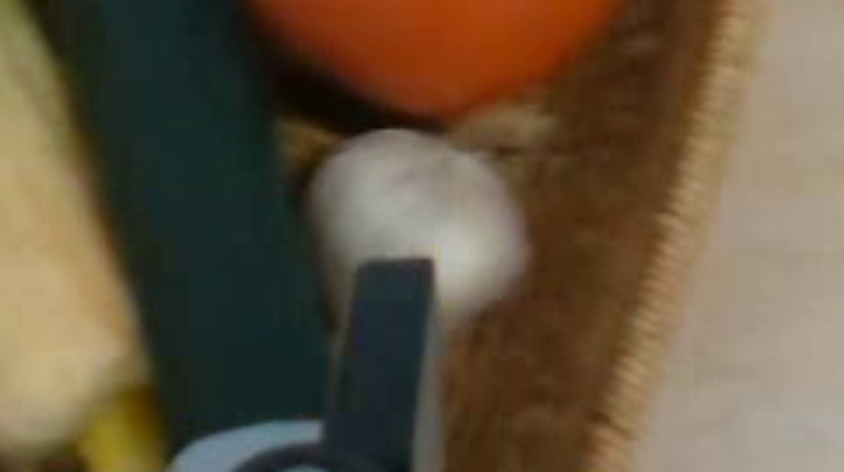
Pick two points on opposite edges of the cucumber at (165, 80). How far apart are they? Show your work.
Physical span ≈ 3.9 cm
Edge pixels: (76, 107), (257, 54)
Apparent span = √((257 - 76)² + (107 - 54)²) = 189 px
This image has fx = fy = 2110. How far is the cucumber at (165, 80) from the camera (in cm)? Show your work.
Depth = focal length · physical span / apparent span = 2110 · 3.9 / 189 = 43.5 cm
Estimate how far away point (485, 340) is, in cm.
46.9
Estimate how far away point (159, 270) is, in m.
0.416
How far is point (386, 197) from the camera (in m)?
0.443
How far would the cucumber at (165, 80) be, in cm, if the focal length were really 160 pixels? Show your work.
Depth = focal length · physical span / apparent span = 160 · 3.9 / 189 = 3.3 cm
